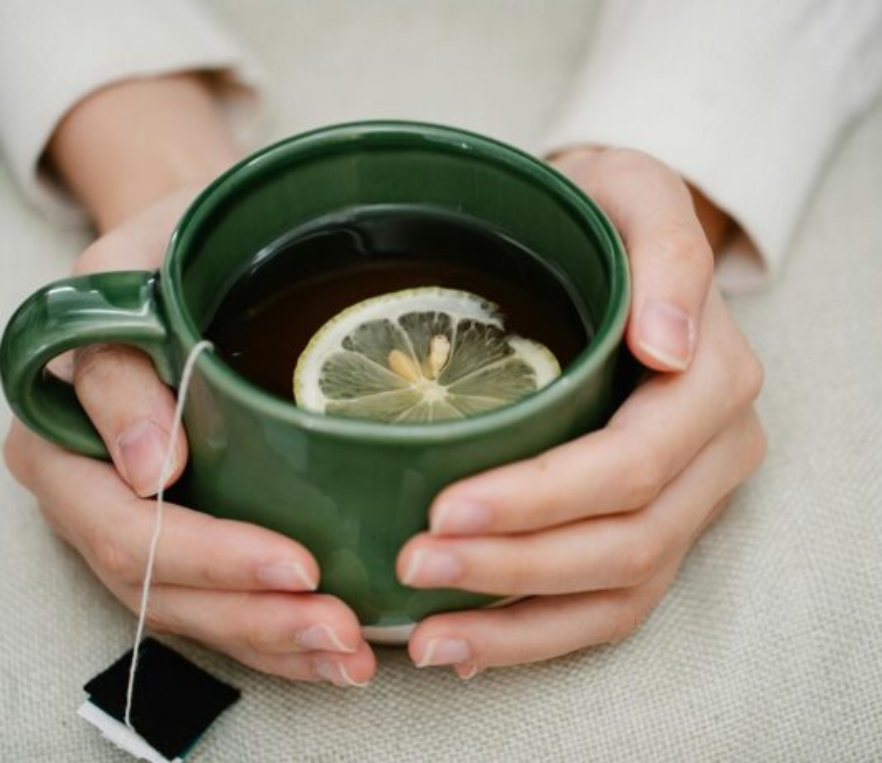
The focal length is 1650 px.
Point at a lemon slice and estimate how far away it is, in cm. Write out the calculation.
Position in the image: (420, 359)
Edge pixels: (294, 369), (552, 355)
Size in pixels = √((552 − 294)² + (369 − 355)²) = 258 px
True size ≈ 5.5 cm
Distance = focal length × true size / size in pixels = 1650 × 5.5 / 258 = 35.2 cm
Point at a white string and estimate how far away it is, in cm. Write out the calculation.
Position in the image: (159, 517)
Edge pixels: (126, 722), (199, 342)
Size in pixels = √((199 − 126)² + (722 − 342)²) = 387 px
True size ≈ 7.8 cm
Distance = focal length × true size / size in pixels = 1650 × 7.8 / 387 = 33.3 cm
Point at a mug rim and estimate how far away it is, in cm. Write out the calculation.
Position in the image: (402, 139)
Edge pixels: (161, 268), (630, 288)
Size in pixels = √((630 − 161)² + (288 − 268)²) = 469 px
True size ≈ 9.3 cm
Distance = focal length × true size / size in pixels = 1650 × 9.3 / 469 = 32.7 cm
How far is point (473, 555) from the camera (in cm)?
31.8
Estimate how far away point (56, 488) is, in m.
0.37
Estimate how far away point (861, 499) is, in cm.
39.9
